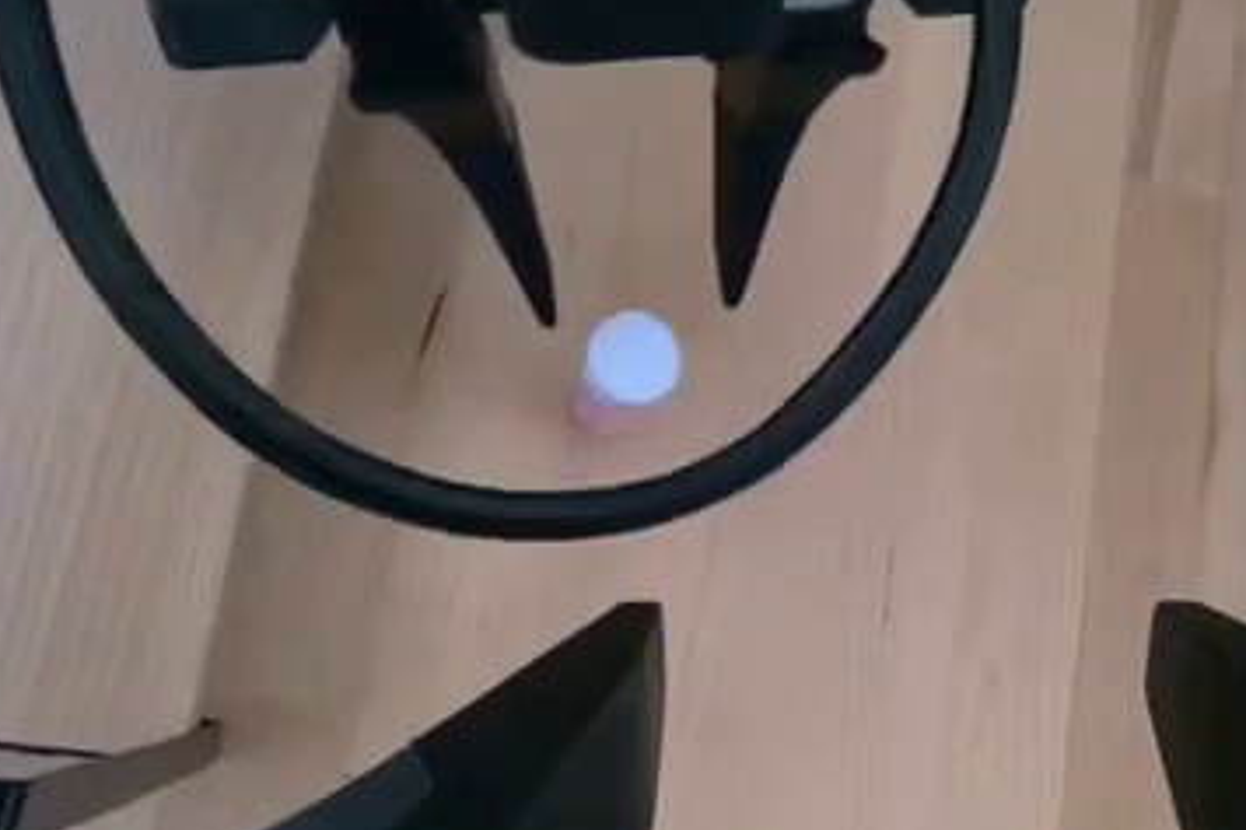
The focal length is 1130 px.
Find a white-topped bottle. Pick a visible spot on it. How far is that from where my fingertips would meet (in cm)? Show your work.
Where the fingertips would meet: at (898, 663), depth ≈ 10.9 cm
White-topped bottle: at (631, 365), depth ≈ 31.4 cm
Ahead = object depth − fingertip depth = 31.4 − 10.9 = 20.5 cm
Right of the fingertips ≈ -5.4 cm
Down from the fingertips ≈ -4.8 cm
Total distance = √(ahead² + right² + down²) = √(20.5² + (-5.4)² + (-4.8)²) = 21.7 cm
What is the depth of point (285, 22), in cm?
21.9
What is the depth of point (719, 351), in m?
0.386
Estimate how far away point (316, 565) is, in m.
0.336
